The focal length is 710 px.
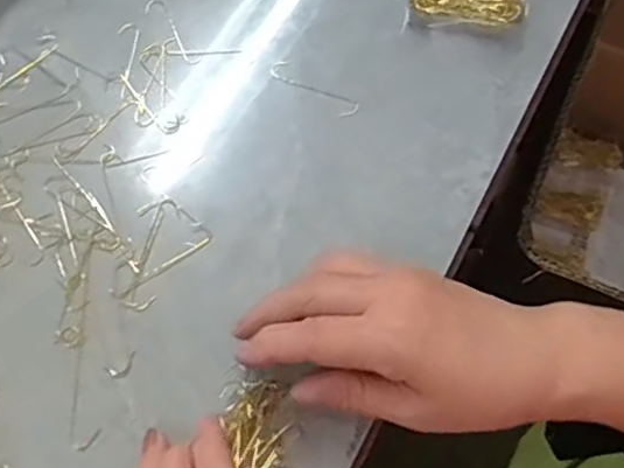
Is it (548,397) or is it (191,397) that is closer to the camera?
(548,397)

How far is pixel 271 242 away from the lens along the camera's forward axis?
40.7cm

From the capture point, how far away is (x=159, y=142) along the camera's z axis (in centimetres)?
43.2

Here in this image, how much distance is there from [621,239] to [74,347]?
25.21 inches

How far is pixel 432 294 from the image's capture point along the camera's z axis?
13.45 inches

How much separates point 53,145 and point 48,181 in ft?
0.083

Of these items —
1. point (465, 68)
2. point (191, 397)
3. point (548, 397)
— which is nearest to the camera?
point (548, 397)

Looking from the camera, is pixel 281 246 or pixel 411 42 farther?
pixel 411 42

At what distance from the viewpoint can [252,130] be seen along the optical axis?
43.4 cm

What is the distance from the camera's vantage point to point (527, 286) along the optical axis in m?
0.490

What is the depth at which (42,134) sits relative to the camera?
43.6cm

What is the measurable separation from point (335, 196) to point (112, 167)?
0.452 feet

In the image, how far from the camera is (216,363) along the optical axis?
0.385 m

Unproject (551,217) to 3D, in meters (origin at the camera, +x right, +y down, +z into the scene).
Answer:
(0.266, -0.022, 0.813)

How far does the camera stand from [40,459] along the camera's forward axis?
0.367 metres

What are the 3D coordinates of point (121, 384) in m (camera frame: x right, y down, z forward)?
(-0.101, 0.077, 0.379)

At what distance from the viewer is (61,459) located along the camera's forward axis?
14.43 inches

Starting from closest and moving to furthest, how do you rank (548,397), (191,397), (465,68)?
(548,397)
(191,397)
(465,68)

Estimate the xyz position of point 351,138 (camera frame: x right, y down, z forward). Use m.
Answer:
(0.024, -0.060, 0.431)

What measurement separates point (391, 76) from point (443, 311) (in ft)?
0.573

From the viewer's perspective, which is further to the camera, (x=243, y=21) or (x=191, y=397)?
(x=243, y=21)

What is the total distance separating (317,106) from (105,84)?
14.2 cm

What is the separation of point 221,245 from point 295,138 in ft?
0.269
